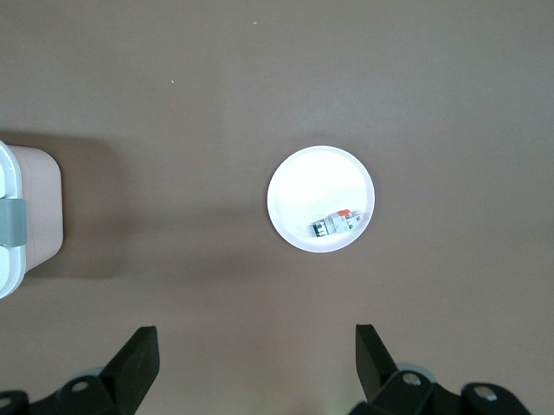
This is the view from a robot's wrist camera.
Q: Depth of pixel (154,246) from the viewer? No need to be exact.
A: 24 in
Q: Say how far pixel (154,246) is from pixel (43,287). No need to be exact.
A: 9 in
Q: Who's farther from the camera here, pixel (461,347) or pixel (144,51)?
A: pixel (461,347)
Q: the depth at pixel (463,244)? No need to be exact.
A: 24 in
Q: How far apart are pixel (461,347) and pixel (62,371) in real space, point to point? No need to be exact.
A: 30 in
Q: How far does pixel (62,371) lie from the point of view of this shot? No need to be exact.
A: 25 in
